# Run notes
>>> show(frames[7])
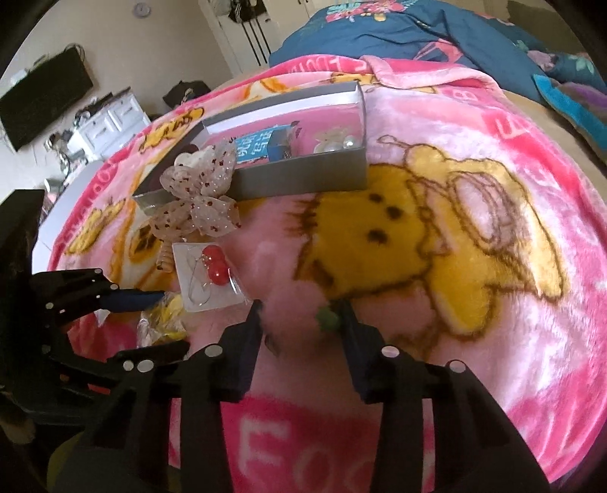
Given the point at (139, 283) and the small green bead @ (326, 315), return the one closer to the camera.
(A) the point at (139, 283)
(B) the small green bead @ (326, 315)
(B) the small green bead @ (326, 315)
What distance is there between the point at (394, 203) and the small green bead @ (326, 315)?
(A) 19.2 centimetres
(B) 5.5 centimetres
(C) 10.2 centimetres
(C) 10.2 centimetres
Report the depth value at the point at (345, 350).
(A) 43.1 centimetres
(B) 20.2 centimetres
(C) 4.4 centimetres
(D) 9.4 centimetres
(D) 9.4 centimetres
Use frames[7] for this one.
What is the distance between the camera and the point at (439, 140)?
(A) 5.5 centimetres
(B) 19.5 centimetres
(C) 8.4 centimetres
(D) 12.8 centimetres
(B) 19.5 centimetres
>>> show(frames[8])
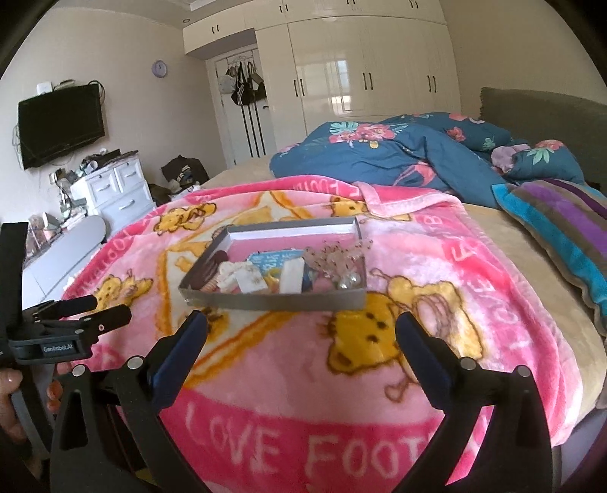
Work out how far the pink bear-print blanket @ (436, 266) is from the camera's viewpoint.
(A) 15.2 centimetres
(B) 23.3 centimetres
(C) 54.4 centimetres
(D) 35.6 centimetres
(D) 35.6 centimetres
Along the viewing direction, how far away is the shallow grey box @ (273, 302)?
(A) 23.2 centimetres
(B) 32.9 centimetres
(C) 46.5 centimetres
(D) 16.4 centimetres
(B) 32.9 centimetres
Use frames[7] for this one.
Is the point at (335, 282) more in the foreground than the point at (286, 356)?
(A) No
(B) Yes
(A) No
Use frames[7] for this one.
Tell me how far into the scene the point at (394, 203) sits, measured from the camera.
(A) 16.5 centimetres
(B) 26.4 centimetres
(A) 16.5 centimetres
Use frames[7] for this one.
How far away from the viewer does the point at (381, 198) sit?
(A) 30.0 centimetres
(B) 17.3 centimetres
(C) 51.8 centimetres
(B) 17.3 centimetres
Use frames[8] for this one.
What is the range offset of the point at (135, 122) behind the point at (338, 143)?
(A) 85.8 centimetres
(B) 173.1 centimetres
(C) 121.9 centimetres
(A) 85.8 centimetres
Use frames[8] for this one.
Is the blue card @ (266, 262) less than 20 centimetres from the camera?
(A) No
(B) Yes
(A) No
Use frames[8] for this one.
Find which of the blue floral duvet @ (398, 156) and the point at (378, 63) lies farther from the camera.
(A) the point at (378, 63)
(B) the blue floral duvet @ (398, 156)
(A) the point at (378, 63)
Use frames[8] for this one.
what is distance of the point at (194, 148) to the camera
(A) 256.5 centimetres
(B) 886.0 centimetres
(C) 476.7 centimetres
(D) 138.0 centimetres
(A) 256.5 centimetres
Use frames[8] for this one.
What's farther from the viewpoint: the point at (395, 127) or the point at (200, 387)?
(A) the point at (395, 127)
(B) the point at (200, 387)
(A) the point at (395, 127)
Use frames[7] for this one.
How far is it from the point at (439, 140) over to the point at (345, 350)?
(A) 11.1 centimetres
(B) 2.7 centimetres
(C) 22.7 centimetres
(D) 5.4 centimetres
(C) 22.7 centimetres
